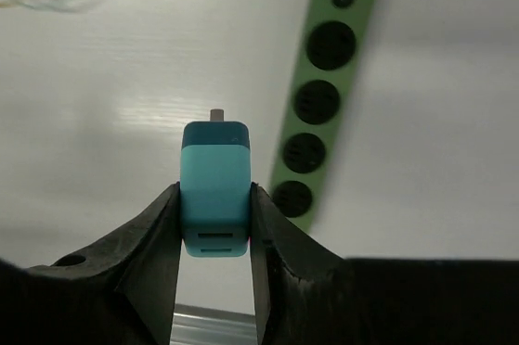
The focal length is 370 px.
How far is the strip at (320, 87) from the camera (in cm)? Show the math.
Physical span ≈ 4.6 cm
Opposite edges: (292, 80), (348, 95)
Span in the image = √((348 - 292)² + (95 - 80)²) = 58 px
Depth = focal length · physical span / span in the image = 370 · 4.6 / 58 = 29.3 cm
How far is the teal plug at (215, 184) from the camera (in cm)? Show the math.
Physical span ≈ 2.5 cm
Opposite edges: (180, 184), (251, 184)
Span in the image = 251 - 180 = 71 px
Depth = focal length · physical span / span in the image = 370 · 2.5 / 71 = 13.0 cm
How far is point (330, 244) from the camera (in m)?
0.371
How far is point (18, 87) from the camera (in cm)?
37.6
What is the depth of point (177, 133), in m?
0.360
